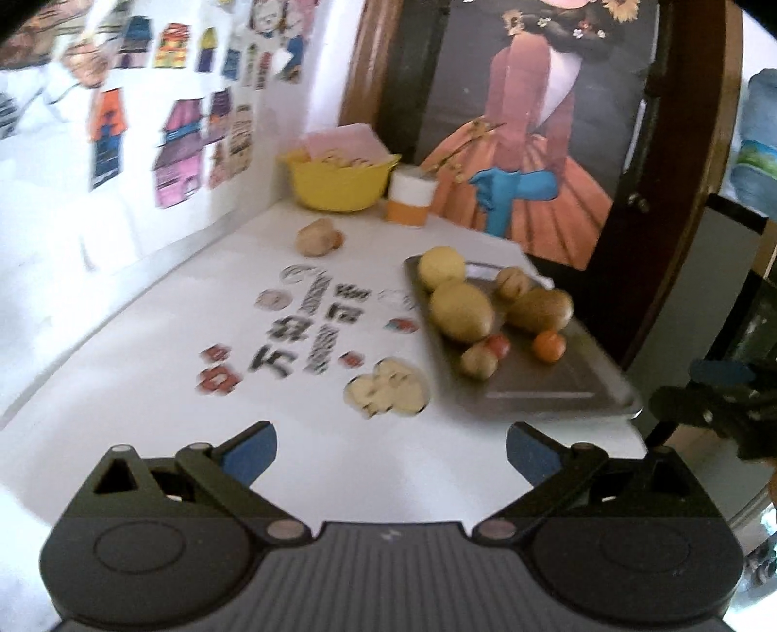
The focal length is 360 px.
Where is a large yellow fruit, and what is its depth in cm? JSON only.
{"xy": [441, 264], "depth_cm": 39.8}
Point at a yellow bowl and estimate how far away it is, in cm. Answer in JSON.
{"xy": [322, 185], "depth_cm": 54.7}
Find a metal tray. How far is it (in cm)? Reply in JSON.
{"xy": [586, 385], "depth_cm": 31.2}
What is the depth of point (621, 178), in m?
0.823
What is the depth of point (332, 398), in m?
0.245
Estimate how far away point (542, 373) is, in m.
0.322
